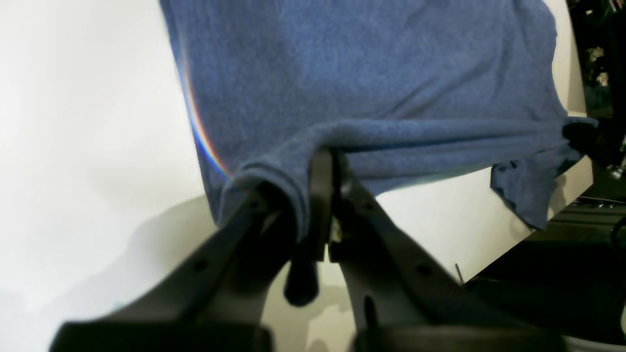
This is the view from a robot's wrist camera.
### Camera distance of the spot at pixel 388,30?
Around 0.27 meters.

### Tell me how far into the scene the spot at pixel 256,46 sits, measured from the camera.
About 0.20 meters from the camera.

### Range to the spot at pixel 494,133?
0.34 meters.

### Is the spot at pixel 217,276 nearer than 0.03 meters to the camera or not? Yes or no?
no

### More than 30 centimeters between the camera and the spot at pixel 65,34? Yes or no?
no

